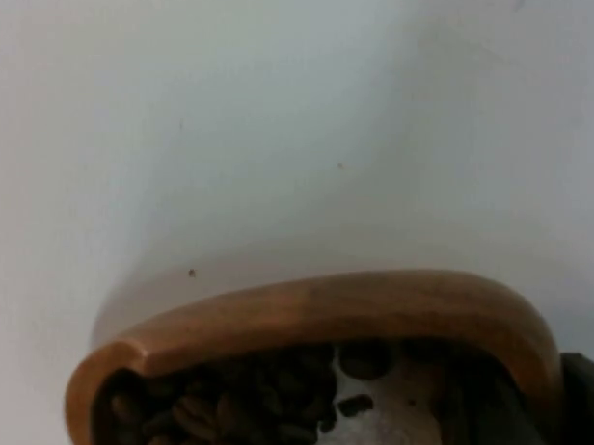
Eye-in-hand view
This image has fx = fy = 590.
The depth of point [392, 188] is 12.7 cm.
Along the camera's viewing axis, point [376, 91] is 12.5 cm out.
The camera sees point [495, 179] at a depth of 12.7 cm.
